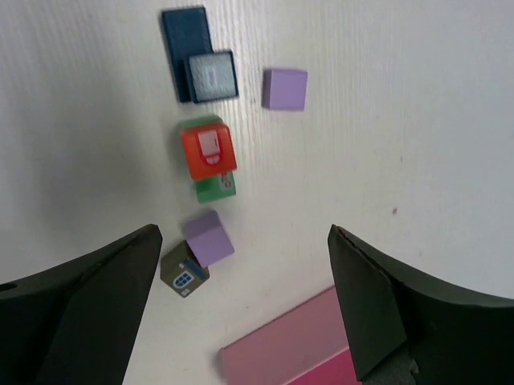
In image coordinates, is the end effector's position right of the purple cube seen at (207, 240)?
A: No
B: Yes
-> B
Does a forward move of 210 millimeters leave the gripper's fingertips short of the blue block seen at (185, 26)?
A: Yes
B: No
-> B
Seen in this image, does the gripper lie right or left of the blue block seen at (185, 26)?
A: left
B: right
-> B
